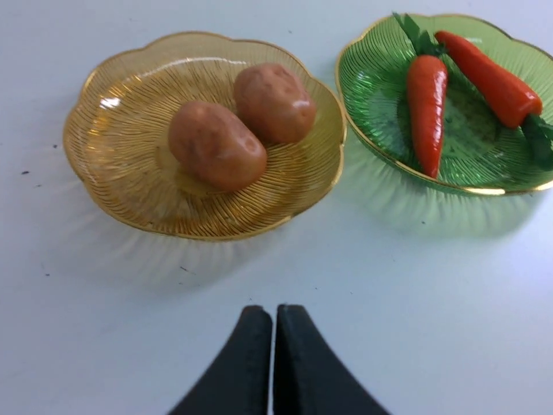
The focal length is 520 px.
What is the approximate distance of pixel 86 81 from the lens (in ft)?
1.488

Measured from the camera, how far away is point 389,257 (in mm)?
442

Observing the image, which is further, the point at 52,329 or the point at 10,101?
the point at 10,101

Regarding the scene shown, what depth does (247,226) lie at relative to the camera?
0.430 metres

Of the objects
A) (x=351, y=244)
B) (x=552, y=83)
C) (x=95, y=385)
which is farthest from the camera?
(x=552, y=83)

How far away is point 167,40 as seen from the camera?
496 millimetres

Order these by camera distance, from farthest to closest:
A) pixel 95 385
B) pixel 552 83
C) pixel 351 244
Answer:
pixel 552 83, pixel 351 244, pixel 95 385

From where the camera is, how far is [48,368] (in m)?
0.360

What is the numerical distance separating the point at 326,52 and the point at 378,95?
85 millimetres

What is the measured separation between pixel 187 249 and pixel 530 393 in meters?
0.282

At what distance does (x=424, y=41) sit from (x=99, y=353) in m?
0.442

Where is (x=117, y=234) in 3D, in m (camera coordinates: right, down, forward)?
(-0.131, 0.023, 0.425)

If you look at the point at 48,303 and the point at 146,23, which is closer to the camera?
the point at 48,303

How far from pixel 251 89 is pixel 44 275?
22.6 cm

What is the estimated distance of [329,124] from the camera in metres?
0.477

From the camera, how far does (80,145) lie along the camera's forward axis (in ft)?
1.422

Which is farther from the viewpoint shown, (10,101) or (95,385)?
(10,101)

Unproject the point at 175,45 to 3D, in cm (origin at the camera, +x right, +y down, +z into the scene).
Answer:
(-9.6, -15.4, 49.8)

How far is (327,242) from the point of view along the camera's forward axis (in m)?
0.442

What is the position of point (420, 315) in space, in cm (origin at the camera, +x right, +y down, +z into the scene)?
(11.4, 8.6, 41.6)

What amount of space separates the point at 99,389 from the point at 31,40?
14.93 inches

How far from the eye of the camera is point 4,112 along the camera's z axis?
486mm

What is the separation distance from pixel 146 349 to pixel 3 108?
280mm
